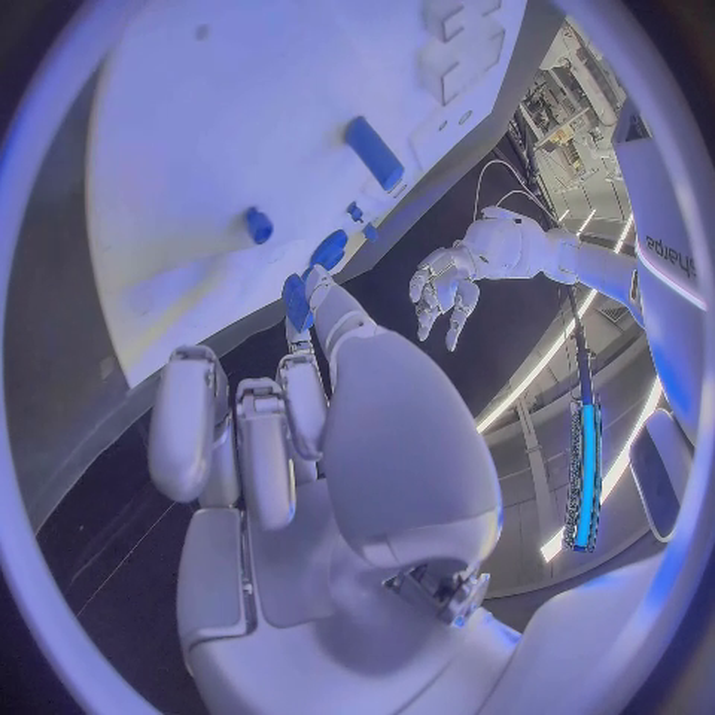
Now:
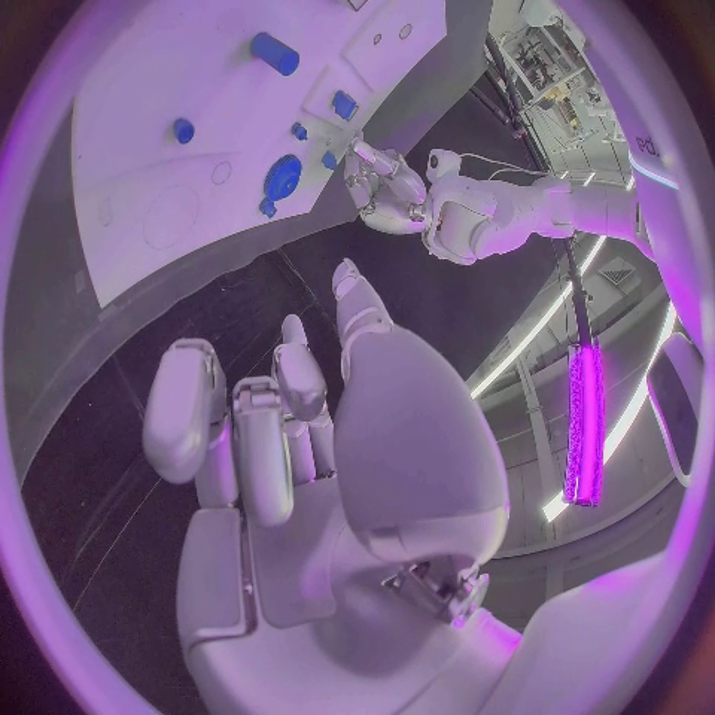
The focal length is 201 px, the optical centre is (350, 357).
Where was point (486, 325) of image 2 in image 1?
[490, 372]
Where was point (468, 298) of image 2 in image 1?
[474, 346]
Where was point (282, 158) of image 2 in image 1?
[332, 234]
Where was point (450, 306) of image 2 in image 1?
[457, 353]
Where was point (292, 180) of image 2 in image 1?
[338, 256]
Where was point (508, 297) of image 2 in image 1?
[512, 344]
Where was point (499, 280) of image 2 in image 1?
[505, 329]
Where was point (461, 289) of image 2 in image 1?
[468, 337]
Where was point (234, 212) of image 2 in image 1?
[278, 284]
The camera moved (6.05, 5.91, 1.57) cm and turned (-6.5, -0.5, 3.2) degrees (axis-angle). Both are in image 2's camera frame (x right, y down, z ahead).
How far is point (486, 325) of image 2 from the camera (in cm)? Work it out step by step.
Same point in image 1: (490, 372)
Lens distortion: too large to triangulate
Depth ≈ 106.9 cm
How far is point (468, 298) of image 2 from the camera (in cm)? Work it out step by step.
Same point in image 1: (474, 346)
Lens distortion: too large to triangulate
Depth ≈ 102.1 cm
